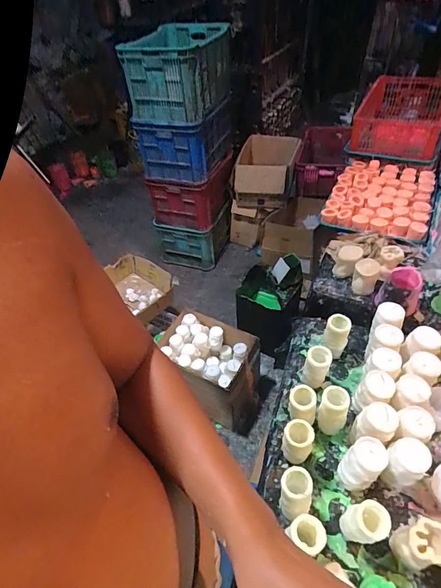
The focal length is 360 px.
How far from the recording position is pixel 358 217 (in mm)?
1163

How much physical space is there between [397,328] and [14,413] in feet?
2.439

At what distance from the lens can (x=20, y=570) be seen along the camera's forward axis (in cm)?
21.9

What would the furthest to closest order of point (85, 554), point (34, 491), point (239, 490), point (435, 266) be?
1. point (435, 266)
2. point (239, 490)
3. point (85, 554)
4. point (34, 491)

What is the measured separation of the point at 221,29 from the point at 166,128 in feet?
1.590

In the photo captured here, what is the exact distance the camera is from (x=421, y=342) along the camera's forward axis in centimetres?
76.5

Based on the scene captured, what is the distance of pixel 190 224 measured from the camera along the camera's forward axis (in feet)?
6.081

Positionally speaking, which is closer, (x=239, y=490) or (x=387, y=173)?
(x=239, y=490)

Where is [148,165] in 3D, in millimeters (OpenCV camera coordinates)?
(-340, -609, 1699)

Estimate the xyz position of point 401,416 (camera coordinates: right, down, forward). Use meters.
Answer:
(0.333, 0.225, 0.660)

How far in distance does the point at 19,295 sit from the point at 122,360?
15.8 cm

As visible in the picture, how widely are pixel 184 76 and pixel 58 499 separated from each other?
57.09 inches

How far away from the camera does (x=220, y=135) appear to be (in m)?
1.675

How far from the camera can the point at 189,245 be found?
1.957 m

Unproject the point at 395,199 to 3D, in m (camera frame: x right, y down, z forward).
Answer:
(0.593, -0.321, 1.223)

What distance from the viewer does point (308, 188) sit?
6.322 ft

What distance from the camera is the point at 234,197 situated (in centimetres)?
193.2

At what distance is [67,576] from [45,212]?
25.9cm

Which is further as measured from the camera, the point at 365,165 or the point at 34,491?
the point at 365,165

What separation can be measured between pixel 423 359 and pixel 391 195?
2.390 ft

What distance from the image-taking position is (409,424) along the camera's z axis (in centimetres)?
64.7

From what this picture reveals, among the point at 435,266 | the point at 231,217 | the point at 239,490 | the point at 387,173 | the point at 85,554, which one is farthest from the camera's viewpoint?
the point at 231,217

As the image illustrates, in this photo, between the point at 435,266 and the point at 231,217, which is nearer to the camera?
the point at 435,266
